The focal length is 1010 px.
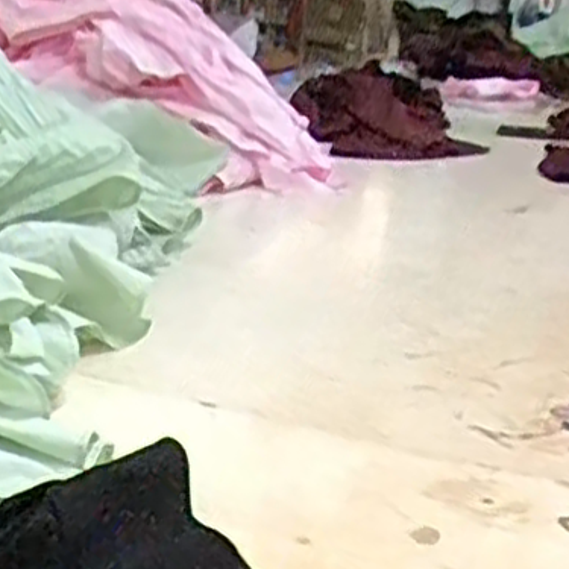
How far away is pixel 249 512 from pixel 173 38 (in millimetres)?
1033

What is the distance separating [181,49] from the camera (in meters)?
1.518

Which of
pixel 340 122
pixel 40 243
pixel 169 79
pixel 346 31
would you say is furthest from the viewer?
pixel 346 31

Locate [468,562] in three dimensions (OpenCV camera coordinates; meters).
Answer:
(0.112, 0.170, 0.606)

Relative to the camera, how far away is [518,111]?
7.888 feet

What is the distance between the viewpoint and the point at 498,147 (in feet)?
6.540

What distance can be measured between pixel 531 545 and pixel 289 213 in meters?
0.917

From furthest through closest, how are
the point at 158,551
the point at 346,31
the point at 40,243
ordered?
the point at 346,31
the point at 40,243
the point at 158,551

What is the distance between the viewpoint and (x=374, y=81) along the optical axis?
6.081ft

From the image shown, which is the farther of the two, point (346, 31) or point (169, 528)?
point (346, 31)

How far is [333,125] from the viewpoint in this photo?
197.7 centimetres

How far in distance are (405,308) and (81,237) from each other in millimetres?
335

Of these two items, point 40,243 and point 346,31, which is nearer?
point 40,243

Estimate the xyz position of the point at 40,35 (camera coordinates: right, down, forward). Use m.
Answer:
(-0.358, -0.363, 1.499)

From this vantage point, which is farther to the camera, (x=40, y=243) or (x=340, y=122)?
(x=340, y=122)

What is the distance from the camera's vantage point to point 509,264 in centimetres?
119.2

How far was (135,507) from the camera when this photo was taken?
1.857 feet

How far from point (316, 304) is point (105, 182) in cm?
25.8

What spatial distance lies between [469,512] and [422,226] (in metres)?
0.658

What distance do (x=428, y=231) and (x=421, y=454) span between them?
572 millimetres

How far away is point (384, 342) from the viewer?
3.300 ft

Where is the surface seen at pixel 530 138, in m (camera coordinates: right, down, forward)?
(0.480, -0.283, 1.993)

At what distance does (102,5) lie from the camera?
1550 millimetres
